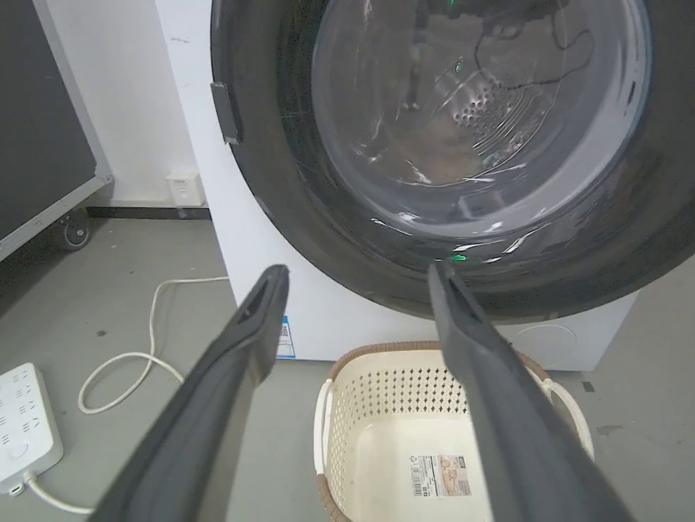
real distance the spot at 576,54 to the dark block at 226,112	14.3 inches.
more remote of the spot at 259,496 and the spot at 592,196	The spot at 259,496.
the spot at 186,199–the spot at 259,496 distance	34.6 inches.
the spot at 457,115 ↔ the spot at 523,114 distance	2.9 inches.
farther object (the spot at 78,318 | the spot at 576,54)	The spot at 78,318.
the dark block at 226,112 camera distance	14.6 inches.
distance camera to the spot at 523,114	15.6 inches.
